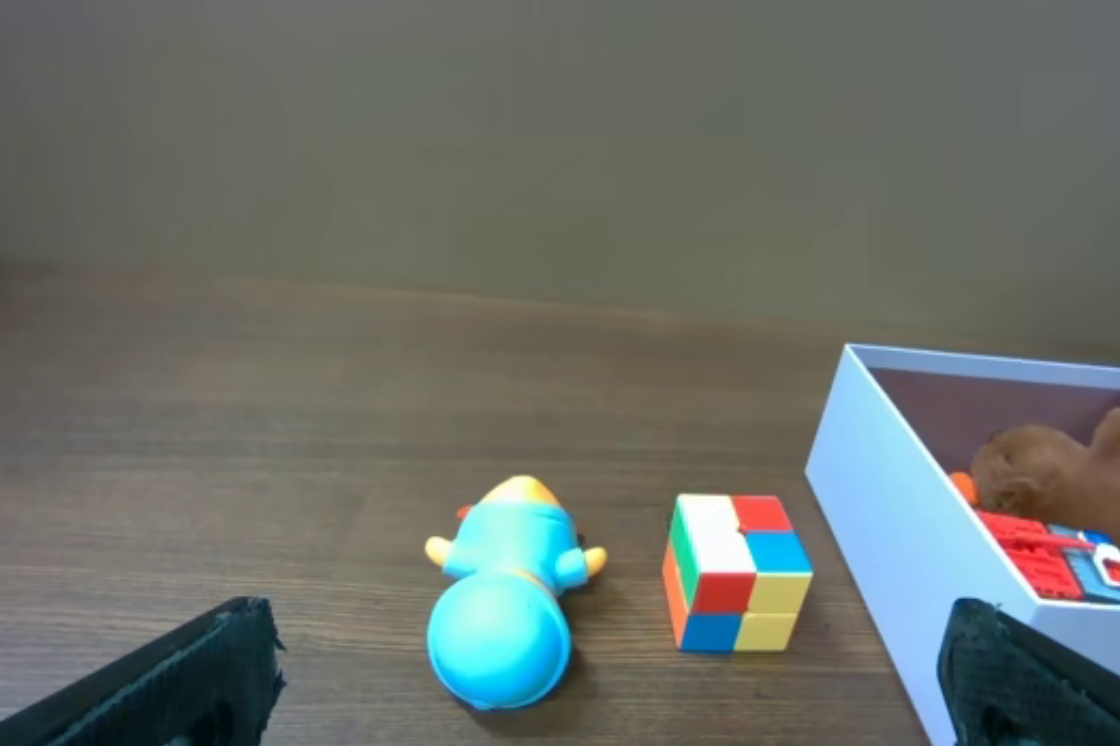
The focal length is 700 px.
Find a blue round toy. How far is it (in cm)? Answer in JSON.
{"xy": [501, 623], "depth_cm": 24.9}
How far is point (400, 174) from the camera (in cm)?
56.3
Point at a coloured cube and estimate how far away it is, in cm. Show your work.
Pixel: (738, 571)
Endpoints: (737, 496), (737, 650)
Span in the image = 650 - 496 = 154 px
Physical span ≈ 6.7 cm
Depth = focal length × physical span / span in the image = 700 × 6.7 / 154 = 30.5 cm
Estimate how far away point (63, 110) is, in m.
0.526
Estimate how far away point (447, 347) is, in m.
0.525
